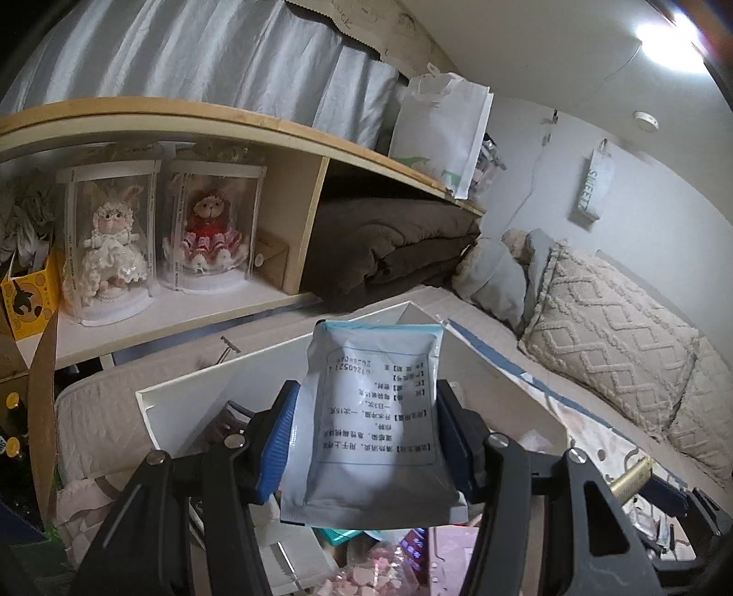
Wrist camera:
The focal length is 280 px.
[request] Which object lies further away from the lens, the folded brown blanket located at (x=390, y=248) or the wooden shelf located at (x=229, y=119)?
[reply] folded brown blanket
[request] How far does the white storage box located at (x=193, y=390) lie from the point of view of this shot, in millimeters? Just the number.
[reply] 139
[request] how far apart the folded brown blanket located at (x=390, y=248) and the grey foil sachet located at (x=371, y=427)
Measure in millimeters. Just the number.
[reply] 441
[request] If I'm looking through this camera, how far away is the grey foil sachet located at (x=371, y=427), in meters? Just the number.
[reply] 0.099
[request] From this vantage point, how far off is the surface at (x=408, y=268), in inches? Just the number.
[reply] 24.5
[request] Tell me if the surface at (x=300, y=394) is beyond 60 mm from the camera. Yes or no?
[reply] Yes
